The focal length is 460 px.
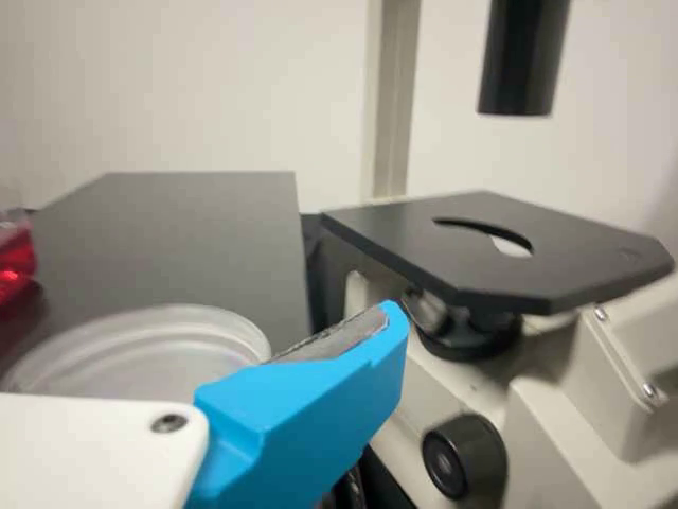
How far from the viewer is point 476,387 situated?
30.3cm

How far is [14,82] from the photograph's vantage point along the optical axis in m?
0.977

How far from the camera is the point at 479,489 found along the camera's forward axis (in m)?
0.261

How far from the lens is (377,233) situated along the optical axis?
31.8cm

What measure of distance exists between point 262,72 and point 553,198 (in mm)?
720

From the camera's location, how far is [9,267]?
10.73 inches

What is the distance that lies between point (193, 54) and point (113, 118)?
0.225m

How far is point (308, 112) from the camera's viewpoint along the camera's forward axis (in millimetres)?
1049

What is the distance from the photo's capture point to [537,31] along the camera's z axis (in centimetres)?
26.3

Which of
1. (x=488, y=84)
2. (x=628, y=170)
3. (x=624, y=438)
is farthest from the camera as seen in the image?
(x=628, y=170)

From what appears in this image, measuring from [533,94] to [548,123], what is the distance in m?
0.837

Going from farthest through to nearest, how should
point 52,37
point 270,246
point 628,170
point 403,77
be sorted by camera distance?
point 628,170 → point 52,37 → point 403,77 → point 270,246

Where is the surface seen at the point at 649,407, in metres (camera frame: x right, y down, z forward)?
(0.149, 0.074, 0.224)

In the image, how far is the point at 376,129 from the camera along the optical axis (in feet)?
1.331

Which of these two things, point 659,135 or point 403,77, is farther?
point 659,135

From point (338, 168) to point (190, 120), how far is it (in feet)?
1.144

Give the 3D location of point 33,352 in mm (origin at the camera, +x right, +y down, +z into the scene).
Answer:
(-145, 47, 221)

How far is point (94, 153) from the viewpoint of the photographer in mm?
1043

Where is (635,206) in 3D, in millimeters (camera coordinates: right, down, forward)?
(683, -109, 1079)

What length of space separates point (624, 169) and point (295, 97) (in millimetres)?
754

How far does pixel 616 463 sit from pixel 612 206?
100.8 cm

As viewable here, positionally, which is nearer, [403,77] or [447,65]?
[403,77]

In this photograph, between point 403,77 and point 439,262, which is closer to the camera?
point 439,262
